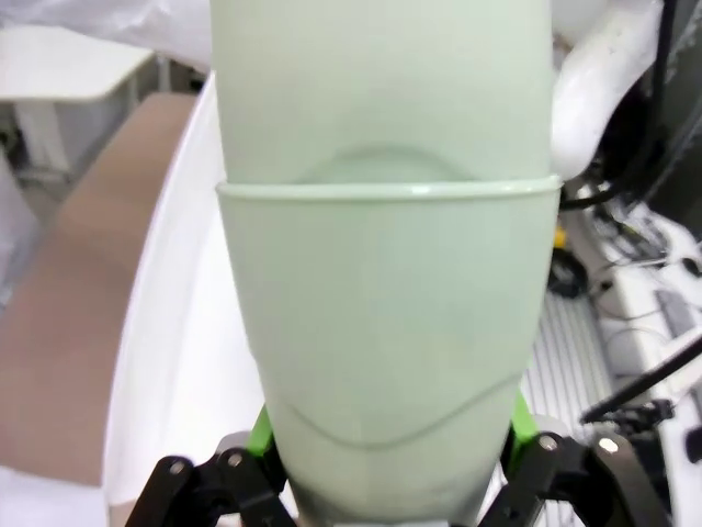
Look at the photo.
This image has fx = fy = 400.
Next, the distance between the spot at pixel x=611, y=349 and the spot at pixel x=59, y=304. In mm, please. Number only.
1034
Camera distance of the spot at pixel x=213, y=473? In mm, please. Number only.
91
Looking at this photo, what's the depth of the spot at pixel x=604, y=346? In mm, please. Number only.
780
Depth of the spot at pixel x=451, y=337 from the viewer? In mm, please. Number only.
69
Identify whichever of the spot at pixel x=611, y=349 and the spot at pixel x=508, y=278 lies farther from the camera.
spot at pixel x=611, y=349
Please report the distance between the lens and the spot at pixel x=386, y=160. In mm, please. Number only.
59
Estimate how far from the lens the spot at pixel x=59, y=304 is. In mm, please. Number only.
421
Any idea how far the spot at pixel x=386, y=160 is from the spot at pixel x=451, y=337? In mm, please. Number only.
33
